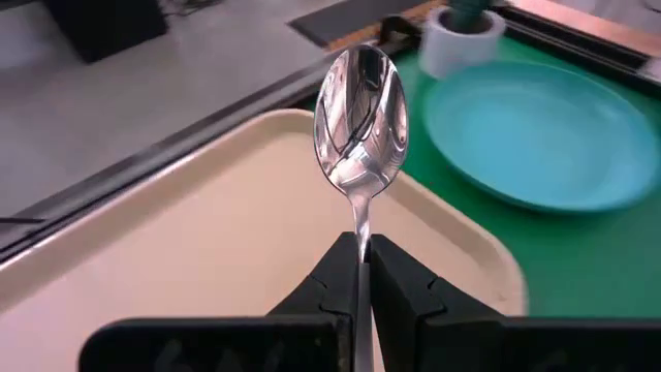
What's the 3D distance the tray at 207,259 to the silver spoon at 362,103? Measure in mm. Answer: 268 mm
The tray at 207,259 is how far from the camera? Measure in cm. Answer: 32.8 cm
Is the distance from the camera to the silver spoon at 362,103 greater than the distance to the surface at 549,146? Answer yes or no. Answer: no
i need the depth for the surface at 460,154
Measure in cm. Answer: 41.7 cm
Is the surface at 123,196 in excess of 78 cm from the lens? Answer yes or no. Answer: no
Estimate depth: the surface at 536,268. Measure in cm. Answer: 32.9 cm
